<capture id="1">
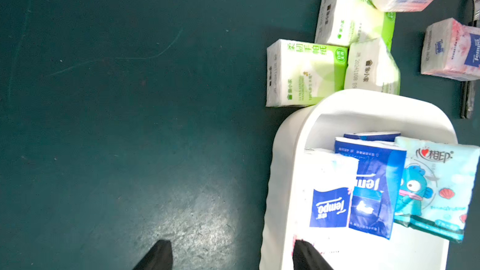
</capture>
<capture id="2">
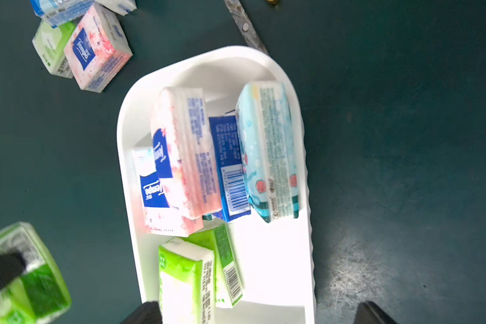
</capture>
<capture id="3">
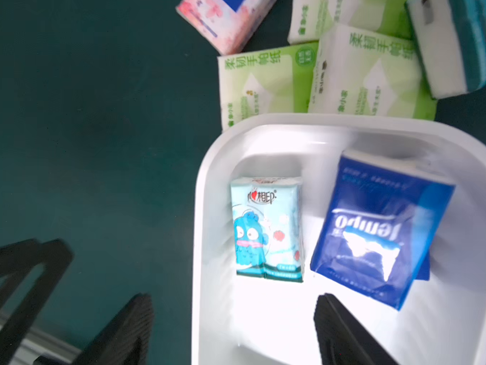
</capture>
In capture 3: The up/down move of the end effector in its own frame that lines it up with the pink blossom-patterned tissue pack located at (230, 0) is 11 cm up.
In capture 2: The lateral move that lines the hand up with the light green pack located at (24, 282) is 18 cm left.
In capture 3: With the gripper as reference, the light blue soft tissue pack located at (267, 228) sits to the right.
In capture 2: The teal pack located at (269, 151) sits 8 cm from the gripper's fingertips.
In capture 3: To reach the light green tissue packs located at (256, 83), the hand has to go right.
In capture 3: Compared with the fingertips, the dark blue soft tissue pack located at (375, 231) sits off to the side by 8 cm right.
